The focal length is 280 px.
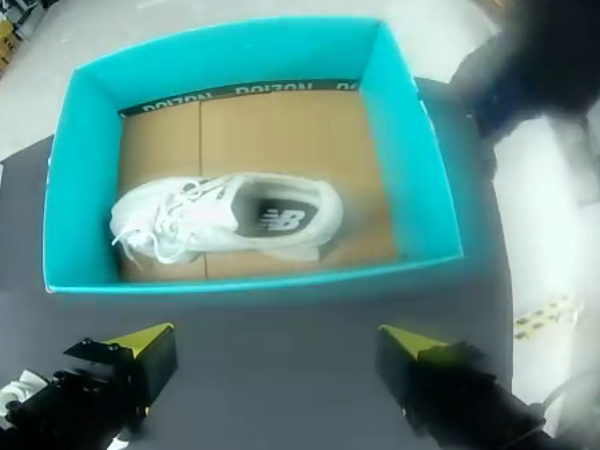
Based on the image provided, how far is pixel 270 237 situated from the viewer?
11.02 inches

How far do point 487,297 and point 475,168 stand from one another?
212mm

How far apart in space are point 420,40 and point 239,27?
45.6 cm

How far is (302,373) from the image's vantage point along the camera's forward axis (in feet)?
1.123

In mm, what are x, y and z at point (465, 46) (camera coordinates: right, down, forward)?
(428, -449, 515)

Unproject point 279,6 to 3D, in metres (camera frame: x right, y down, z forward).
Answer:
(-0.035, -0.497, 0.498)

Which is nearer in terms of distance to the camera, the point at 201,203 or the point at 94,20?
the point at 201,203

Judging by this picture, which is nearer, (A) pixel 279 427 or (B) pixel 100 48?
(A) pixel 279 427

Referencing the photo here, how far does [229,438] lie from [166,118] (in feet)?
1.638

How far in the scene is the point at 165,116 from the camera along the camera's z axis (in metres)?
0.383

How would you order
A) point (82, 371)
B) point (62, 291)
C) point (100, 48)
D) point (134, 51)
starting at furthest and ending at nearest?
point (100, 48) > point (134, 51) > point (62, 291) > point (82, 371)

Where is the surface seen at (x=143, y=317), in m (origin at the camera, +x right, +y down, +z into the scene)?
(-0.220, 0.132, 0.342)

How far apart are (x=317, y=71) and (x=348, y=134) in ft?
0.337

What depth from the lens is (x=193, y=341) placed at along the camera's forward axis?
34.1 cm

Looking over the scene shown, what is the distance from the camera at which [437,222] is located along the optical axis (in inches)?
10.10

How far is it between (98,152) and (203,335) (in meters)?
0.294

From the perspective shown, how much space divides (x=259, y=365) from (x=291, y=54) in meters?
0.414

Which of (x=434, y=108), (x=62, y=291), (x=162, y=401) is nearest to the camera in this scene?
(x=62, y=291)

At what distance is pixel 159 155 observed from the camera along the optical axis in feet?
1.226

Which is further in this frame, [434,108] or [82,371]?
[434,108]

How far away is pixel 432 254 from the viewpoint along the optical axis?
27.5 centimetres

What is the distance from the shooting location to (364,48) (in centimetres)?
31.7

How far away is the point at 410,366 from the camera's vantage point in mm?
80
